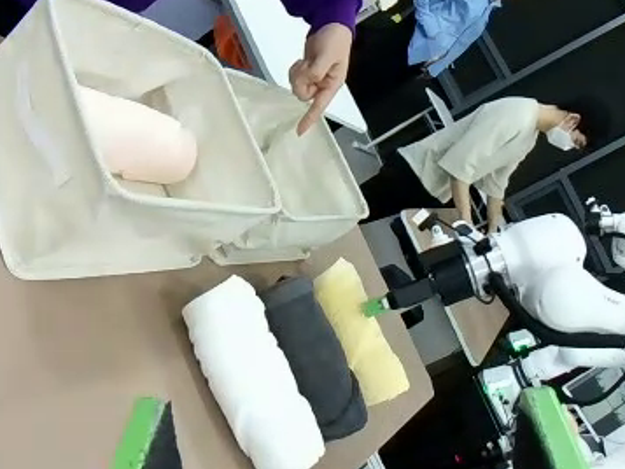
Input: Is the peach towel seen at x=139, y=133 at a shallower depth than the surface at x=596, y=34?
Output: Yes
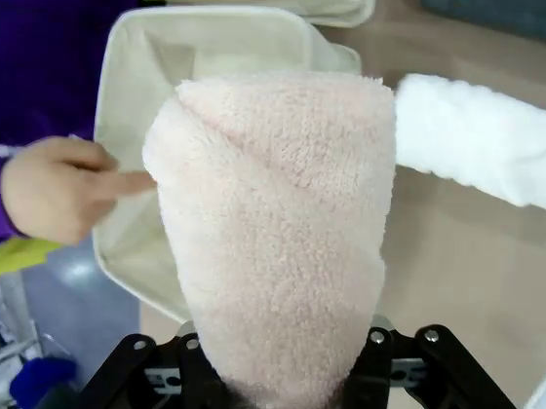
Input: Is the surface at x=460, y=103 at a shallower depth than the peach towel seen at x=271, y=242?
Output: No
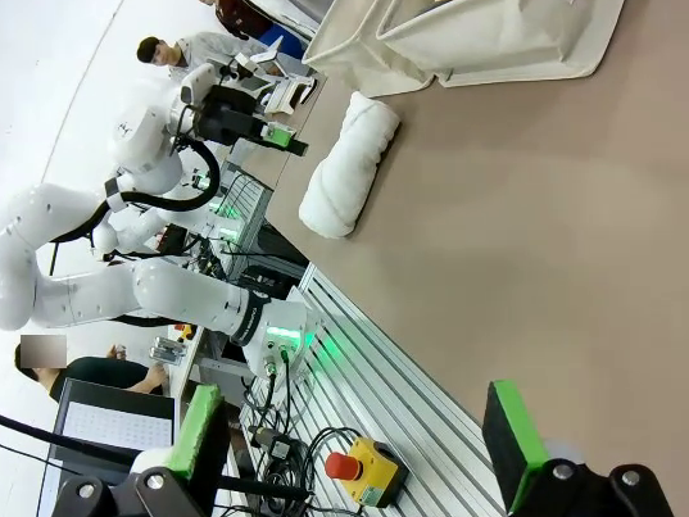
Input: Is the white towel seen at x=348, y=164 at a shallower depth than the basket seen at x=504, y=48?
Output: No
